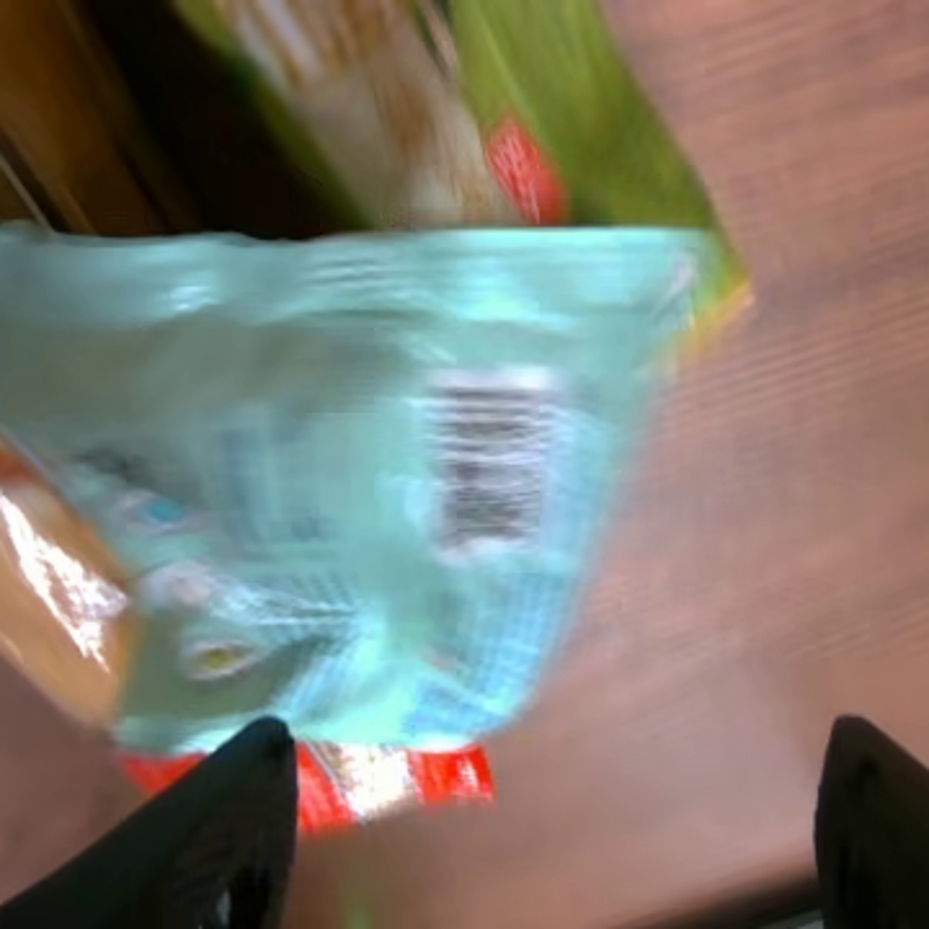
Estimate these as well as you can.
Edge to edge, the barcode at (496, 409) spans 15 mm.
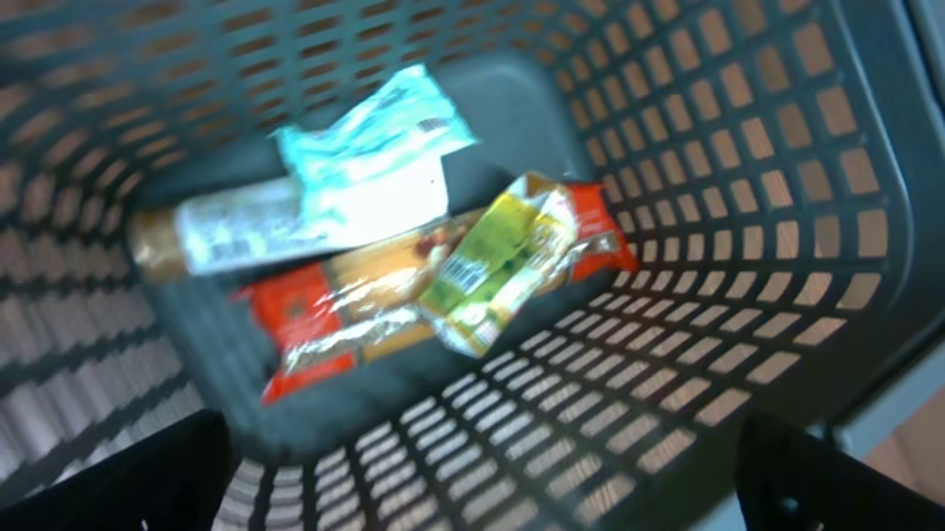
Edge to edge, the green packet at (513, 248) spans 64 mm.
